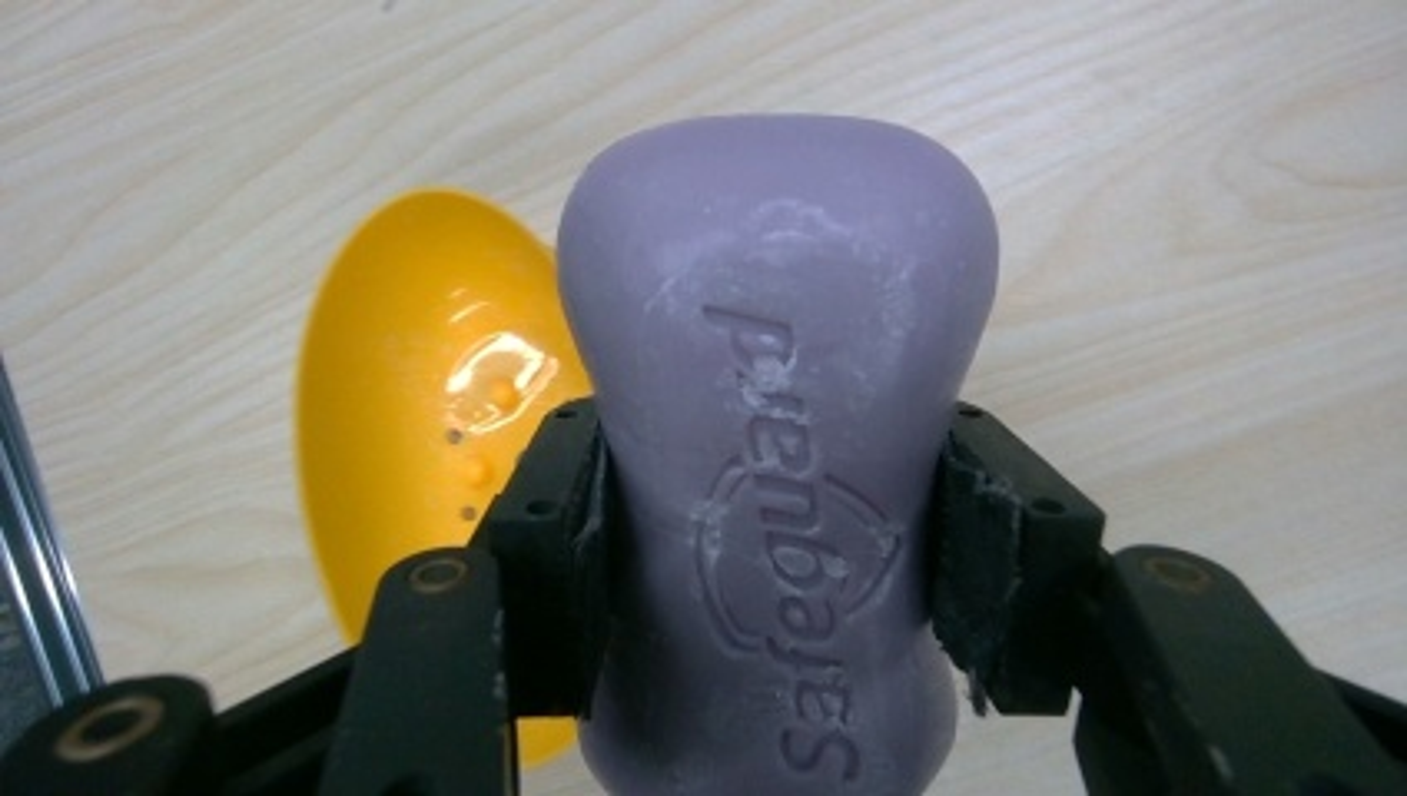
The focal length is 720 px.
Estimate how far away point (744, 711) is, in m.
0.071
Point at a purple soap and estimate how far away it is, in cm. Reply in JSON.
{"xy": [774, 432], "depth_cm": 6.5}
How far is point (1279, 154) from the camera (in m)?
0.199
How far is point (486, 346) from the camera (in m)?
0.181
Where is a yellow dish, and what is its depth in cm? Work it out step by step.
Pixel: (413, 412)
Endpoints: (306, 512), (534, 235)
Size in the image = sqrt((534 - 306)^2 + (512 - 235)^2) = 359 px
Actual size ≈ 8.2 cm
Distance from the camera = focal length * actual size / size in the image = 720 * 8.2 / 359 = 16.4 cm
